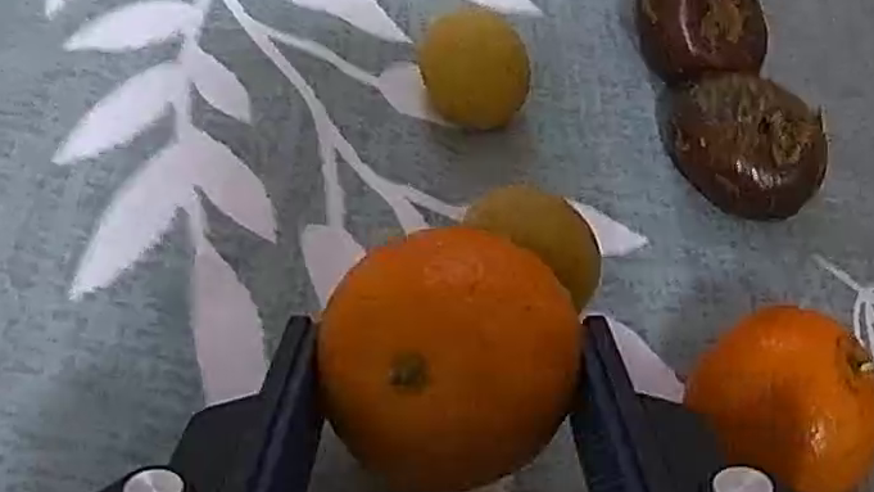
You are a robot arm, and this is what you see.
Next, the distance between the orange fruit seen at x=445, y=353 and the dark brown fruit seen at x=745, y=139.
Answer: About 0.107 m, straight-line.
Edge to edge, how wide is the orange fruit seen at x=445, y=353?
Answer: roughly 0.037 m
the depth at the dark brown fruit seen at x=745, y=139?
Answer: 0.176 m.
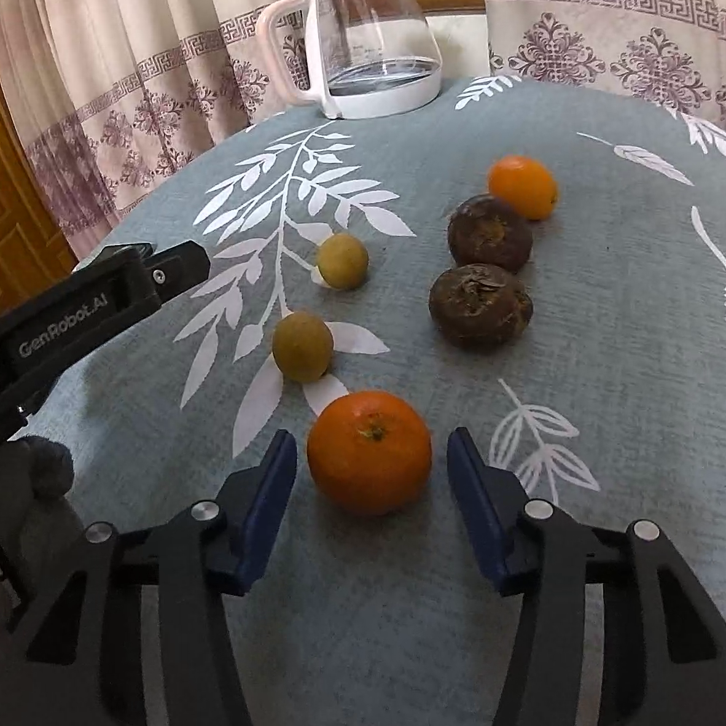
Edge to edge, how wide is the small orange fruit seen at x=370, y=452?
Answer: roughly 0.037 m
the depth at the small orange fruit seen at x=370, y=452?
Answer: 0.101 m.
